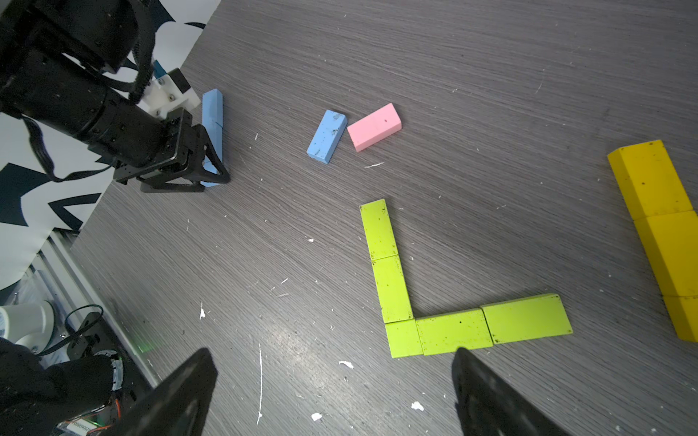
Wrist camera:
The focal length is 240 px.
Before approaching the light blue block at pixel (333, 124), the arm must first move 1 centimetre left and 5 centimetres up.
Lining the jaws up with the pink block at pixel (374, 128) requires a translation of 4 centimetres right and 5 centimetres up.
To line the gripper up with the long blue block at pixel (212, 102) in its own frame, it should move 21 centimetres left and 7 centimetres up.
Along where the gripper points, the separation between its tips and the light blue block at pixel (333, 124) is 27 centimetres.
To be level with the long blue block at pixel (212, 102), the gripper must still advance 37 centimetres.
